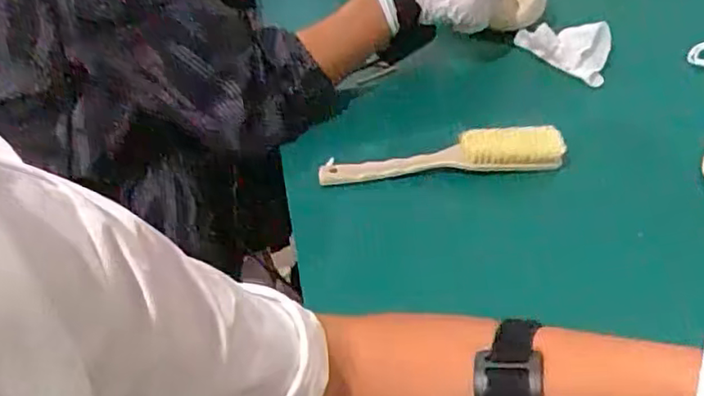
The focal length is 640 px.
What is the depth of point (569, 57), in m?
0.692
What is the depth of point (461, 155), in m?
0.588
